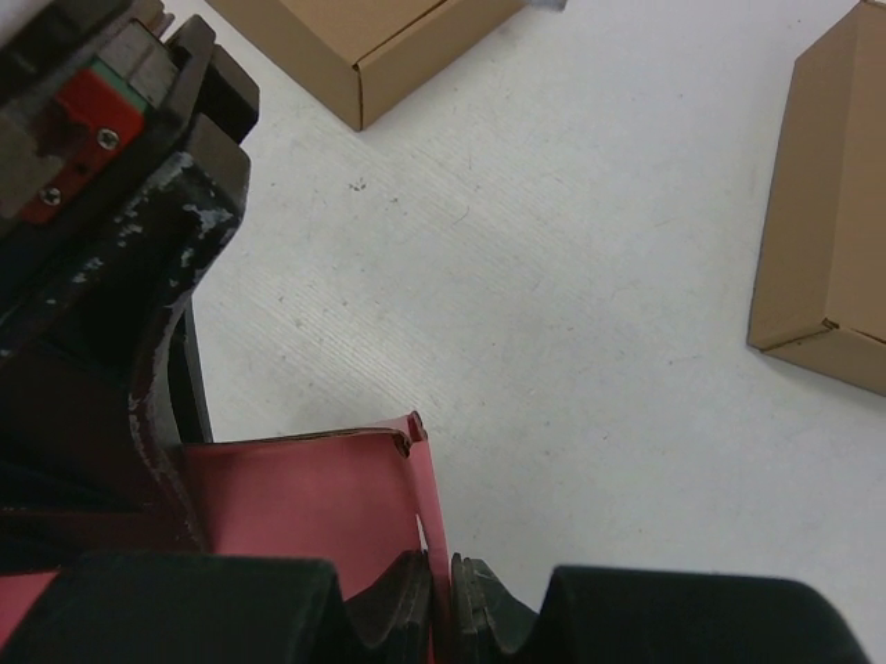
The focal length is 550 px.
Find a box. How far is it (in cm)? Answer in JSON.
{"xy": [820, 291], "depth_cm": 29.8}
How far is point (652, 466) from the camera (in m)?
0.333
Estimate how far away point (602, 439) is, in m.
0.332
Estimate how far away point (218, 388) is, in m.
0.308
